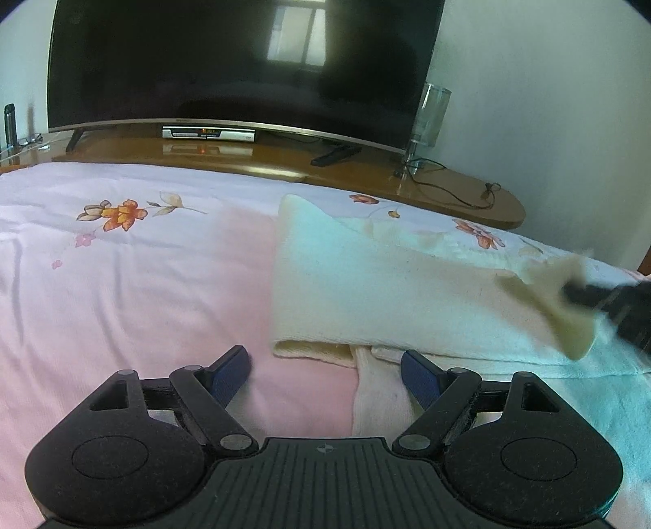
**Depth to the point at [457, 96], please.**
I'd estimate 81.4 cm.

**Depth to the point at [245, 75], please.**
I'd estimate 60.5 cm.

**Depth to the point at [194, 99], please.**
I'd estimate 63.4 cm.

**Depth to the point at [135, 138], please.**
I'd estimate 69.3 cm.

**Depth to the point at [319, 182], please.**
I'd estimate 61.4 cm.

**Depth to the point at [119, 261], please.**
I'd estimate 16.3 cm.

